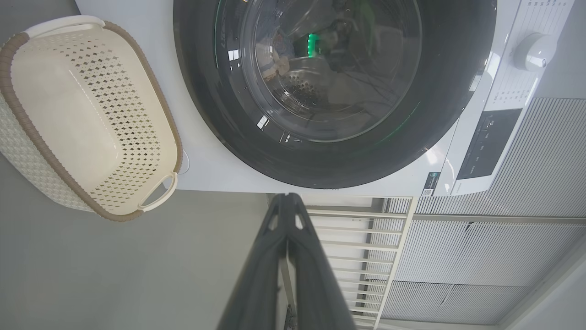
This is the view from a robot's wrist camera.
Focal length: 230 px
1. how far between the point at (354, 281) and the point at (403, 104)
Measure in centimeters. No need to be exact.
236 centimeters
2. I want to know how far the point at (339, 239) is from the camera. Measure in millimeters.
1939 millimeters
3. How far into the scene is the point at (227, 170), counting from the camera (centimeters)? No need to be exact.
52 centimeters
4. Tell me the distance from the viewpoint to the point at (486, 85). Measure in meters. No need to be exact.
0.34 meters
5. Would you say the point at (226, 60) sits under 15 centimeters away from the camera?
No
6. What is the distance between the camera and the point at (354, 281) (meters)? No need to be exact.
2.28 meters
